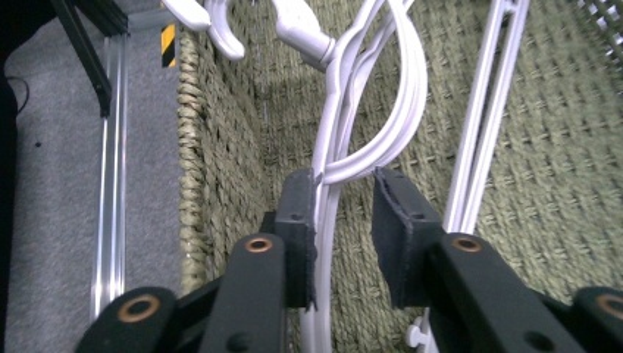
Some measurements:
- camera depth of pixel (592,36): 22.9 cm
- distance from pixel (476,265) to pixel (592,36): 26.6 cm
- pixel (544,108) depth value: 21.7 cm
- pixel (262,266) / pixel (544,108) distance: 23.8 cm
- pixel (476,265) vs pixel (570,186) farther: pixel (570,186)
